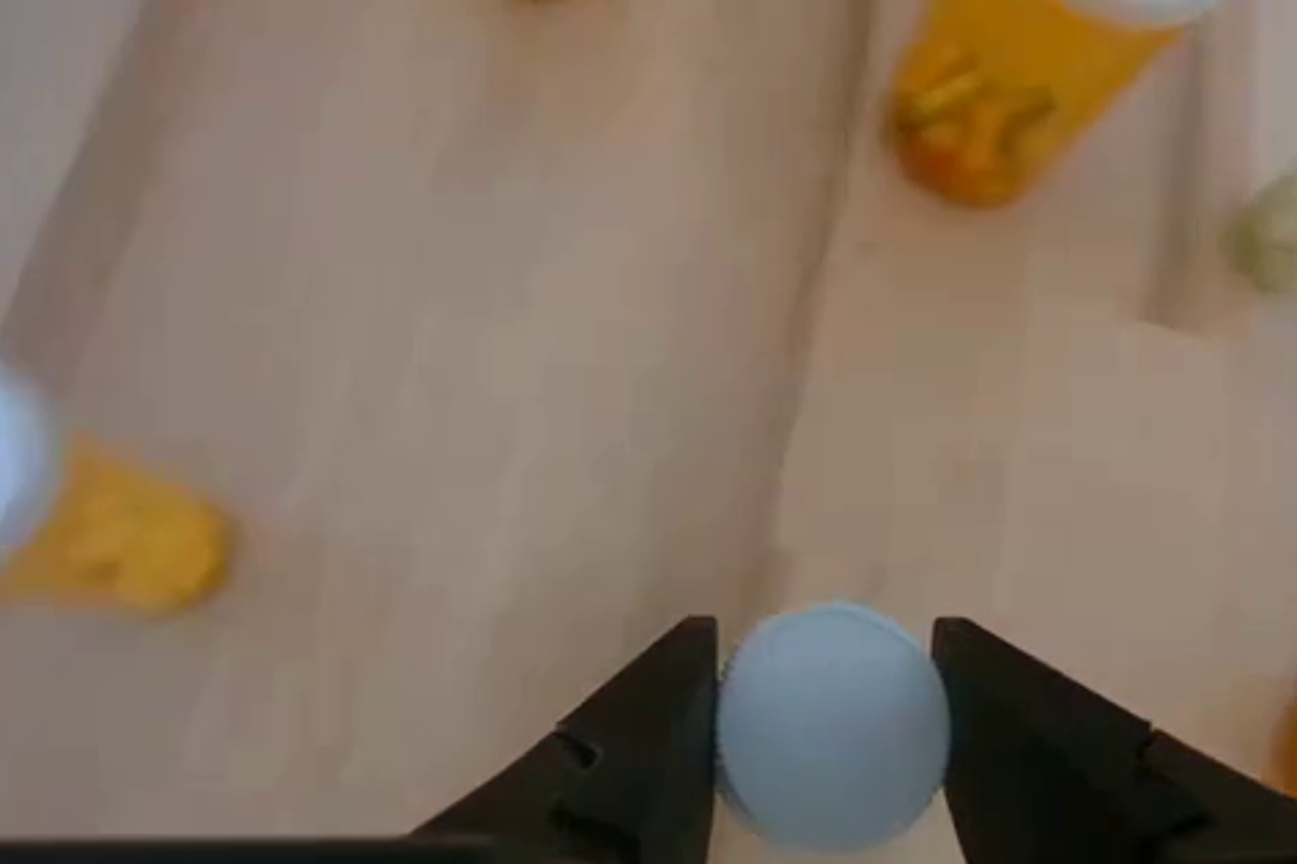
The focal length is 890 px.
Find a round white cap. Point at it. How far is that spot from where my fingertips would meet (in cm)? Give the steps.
Where the fingertips would meet: at (838, 653), depth ≈ 10.9 cm
Round white cap: at (832, 717), depth ≈ 9.3 cm
Ahead = object depth − fingertip depth = 9.3 − 10.9 = -1.6 cm
Right of the fingertips ≈ -0.2 cm
Down from the fingertips ≈ 0.4 cm
Total distance = √(ahead² + right² + down²) = √((-1.6)² + (-0.2)² + 0.4²) = 1.7 cm
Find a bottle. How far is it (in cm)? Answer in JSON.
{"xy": [1015, 69], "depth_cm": 15.4}
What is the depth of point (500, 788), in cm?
6.4
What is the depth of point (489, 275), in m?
0.17
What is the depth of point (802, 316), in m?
0.18
